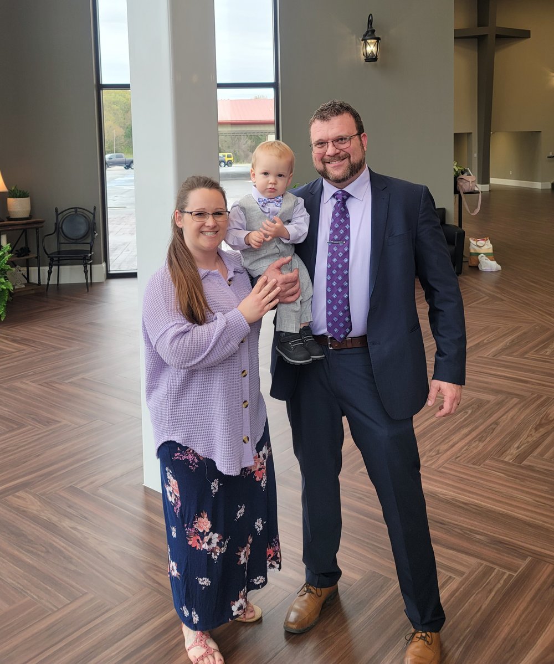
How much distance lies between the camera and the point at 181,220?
6.89 ft

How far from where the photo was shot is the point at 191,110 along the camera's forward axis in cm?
321

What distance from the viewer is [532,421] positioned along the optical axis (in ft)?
14.1

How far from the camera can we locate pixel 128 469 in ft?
12.6

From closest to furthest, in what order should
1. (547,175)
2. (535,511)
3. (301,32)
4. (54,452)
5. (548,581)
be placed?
(548,581) < (535,511) < (54,452) < (301,32) < (547,175)

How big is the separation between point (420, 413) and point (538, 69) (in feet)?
61.2

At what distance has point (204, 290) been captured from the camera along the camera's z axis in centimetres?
211

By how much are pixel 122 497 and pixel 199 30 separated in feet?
7.29

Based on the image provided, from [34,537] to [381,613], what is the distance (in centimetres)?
155

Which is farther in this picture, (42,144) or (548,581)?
(42,144)

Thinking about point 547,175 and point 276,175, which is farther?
point 547,175

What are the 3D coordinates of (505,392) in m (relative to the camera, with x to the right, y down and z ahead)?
(1.54, 0.41, 4.81)

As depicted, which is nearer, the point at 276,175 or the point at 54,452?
the point at 276,175

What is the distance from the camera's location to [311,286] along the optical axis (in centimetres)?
226

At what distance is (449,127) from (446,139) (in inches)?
6.5

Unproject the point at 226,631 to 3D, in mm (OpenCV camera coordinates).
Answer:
(-177, 1045, 2500)

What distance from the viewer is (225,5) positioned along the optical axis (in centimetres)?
911

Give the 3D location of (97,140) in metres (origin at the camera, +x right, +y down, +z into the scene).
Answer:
(-2.31, -2.48, 9.24)

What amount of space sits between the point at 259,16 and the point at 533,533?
7.90 m

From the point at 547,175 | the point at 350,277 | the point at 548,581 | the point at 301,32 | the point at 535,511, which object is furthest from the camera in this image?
the point at 547,175

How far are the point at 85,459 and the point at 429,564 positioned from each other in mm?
2271

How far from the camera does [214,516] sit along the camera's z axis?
2.21 m

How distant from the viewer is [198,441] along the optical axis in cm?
213
